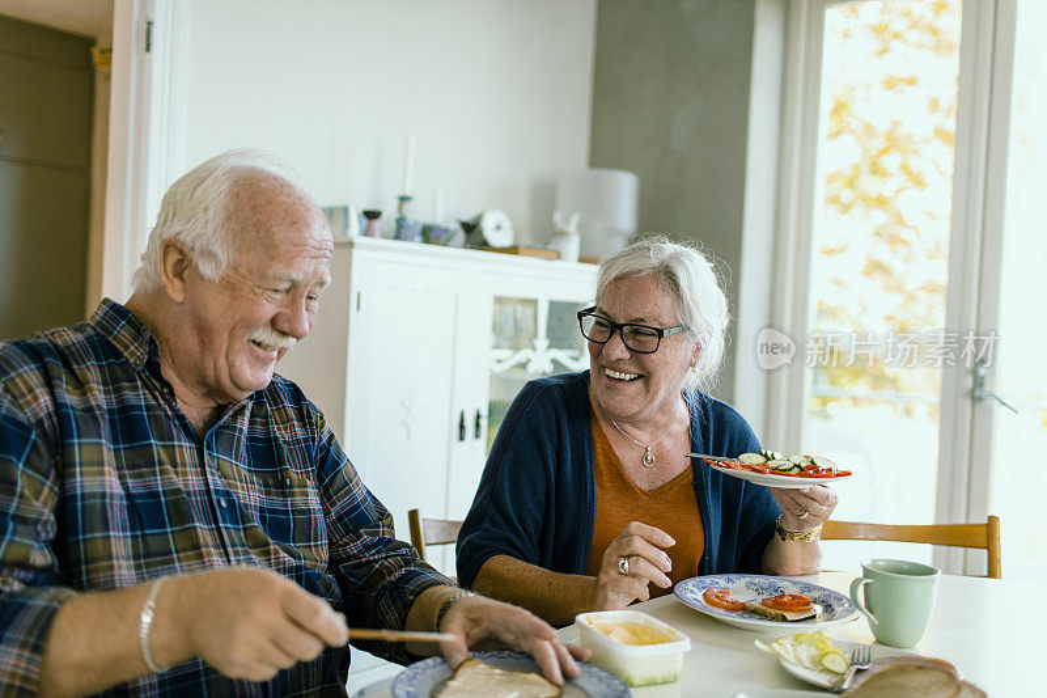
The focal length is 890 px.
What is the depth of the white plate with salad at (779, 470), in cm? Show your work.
Endpoints: (686, 456), (854, 474)
Real size ≈ 26.7 cm
Apparent size = sqrt((854 - 686)^2 + (474 - 456)^2) = 169 px
Distance = focal length * real size / apparent size = 890 * 26.7 / 169 = 140.6 cm
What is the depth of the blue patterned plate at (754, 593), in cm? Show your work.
Endpoints: (681, 602), (853, 603)
Real size ≈ 24.8 cm
Apparent size = sqrt((853 - 681)^2 + (603 - 602)^2) = 172 px
Distance = focal length * real size / apparent size = 890 * 24.8 / 172 = 128.3 cm
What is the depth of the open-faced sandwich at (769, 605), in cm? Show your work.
Endpoints: (703, 599), (820, 611)
Real size ≈ 16.3 cm
Apparent size = sqrt((820 - 703)^2 + (611 - 599)^2) = 118 px
Distance = focal length * real size / apparent size = 890 * 16.3 / 118 = 122.9 cm
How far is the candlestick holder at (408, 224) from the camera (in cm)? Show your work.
Endpoints: (410, 194), (407, 241)
Real size ≈ 16.4 cm
Apparent size = sqrt((410 - 407)^2 + (241 - 194)^2) = 47 px
Distance = focal length * real size / apparent size = 890 * 16.4 / 47 = 310.6 cm
